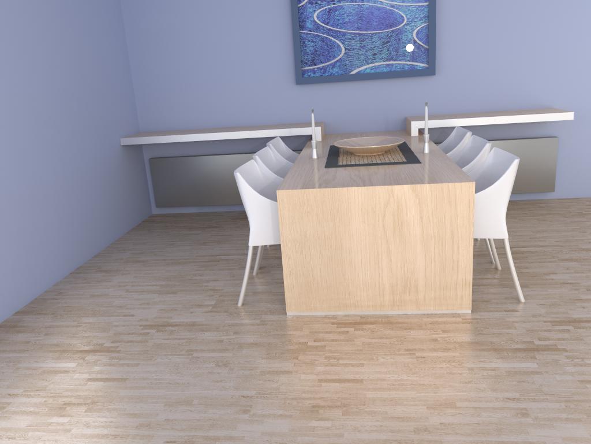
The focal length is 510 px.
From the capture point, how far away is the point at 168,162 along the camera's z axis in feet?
16.6

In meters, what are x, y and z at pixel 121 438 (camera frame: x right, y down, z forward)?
(-0.67, 0.83, 1.97)

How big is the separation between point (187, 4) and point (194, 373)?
3592mm

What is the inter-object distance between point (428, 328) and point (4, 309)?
247cm

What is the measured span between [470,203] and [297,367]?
1180 millimetres

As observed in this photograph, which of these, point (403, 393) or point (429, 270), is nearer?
point (403, 393)

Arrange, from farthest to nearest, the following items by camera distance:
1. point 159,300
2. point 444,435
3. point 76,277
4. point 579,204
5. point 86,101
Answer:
1. point 579,204
2. point 86,101
3. point 76,277
4. point 159,300
5. point 444,435

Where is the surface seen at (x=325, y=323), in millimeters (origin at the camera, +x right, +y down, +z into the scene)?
(163, 544, 2749)

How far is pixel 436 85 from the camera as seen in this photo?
15.2ft

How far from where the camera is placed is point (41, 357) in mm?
2608

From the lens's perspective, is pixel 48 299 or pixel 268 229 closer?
pixel 268 229

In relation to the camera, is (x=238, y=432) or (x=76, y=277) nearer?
(x=238, y=432)

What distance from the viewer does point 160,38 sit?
480 centimetres

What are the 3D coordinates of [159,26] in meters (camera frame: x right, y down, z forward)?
(-1.27, -1.82, 4.77)

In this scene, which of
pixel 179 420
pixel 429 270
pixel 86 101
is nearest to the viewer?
pixel 179 420

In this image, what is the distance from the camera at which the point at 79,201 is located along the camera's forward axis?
3939mm

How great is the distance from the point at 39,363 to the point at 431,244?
6.80 feet

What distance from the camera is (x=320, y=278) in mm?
2787

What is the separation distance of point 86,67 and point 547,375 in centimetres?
385

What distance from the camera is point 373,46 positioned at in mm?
4550

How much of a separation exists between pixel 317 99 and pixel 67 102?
216 centimetres

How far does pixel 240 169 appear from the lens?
312 cm

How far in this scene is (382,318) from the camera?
2762 millimetres
